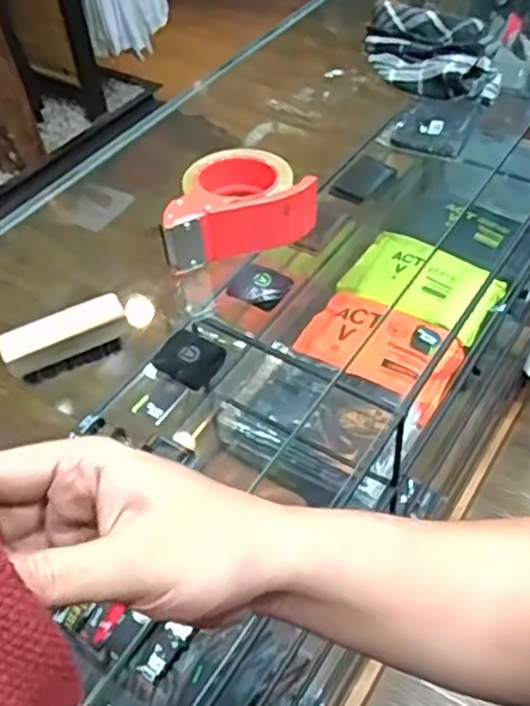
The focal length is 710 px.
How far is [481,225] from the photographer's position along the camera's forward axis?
63.71 inches

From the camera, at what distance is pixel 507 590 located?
38.5cm

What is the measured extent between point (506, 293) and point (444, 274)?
14.0cm

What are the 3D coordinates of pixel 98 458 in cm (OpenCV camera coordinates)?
(-7.4, 4.7, 31.6)

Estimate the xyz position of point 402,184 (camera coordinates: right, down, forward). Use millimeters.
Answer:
(323, -395, 1655)

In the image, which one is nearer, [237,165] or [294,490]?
[237,165]

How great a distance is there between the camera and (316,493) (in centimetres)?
123.4

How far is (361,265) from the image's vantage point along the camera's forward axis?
155.9 centimetres

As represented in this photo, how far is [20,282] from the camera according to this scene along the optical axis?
2685 millimetres

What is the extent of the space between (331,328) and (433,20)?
67.2 cm

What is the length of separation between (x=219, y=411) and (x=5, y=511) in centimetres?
93.8

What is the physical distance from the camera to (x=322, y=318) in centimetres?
147.6

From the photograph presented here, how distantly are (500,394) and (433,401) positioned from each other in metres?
0.680

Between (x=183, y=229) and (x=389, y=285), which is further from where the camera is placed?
(x=389, y=285)

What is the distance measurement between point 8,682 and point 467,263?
141.3 cm

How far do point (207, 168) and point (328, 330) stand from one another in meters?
0.780

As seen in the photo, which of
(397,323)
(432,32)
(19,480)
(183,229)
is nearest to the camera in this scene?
(19,480)

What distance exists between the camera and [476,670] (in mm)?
378

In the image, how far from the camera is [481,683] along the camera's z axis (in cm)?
38.5

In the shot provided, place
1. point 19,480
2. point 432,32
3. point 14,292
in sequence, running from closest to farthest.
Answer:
1. point 19,480
2. point 432,32
3. point 14,292

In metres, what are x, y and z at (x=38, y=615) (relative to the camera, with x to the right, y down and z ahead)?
(-0.081, 0.094, 0.256)

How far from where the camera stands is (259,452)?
125.8 centimetres

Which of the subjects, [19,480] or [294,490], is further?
[294,490]
